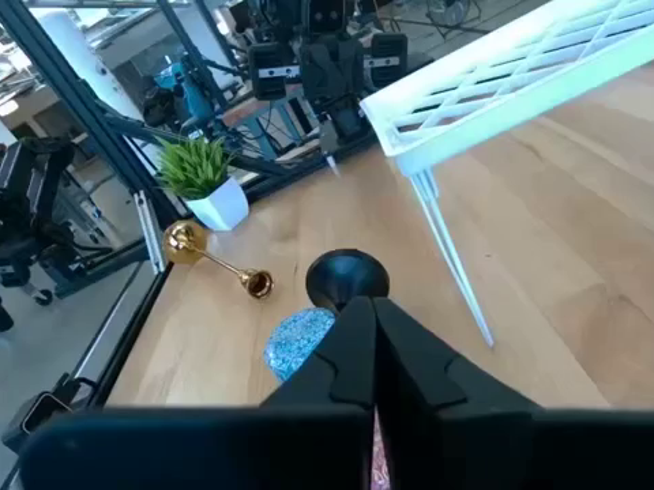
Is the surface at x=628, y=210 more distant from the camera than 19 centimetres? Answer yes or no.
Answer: Yes
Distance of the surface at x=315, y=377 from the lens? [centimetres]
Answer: It's roughly 6.7 centimetres from the lens.
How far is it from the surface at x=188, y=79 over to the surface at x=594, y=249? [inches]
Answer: Straight line: 95.9 inches.
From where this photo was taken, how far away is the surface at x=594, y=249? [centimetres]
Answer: Maybe 31.4 centimetres.
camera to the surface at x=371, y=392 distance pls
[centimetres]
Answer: Roughly 6.3 centimetres.
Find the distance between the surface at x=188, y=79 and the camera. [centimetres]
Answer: It's roughly 237.8 centimetres from the lens.
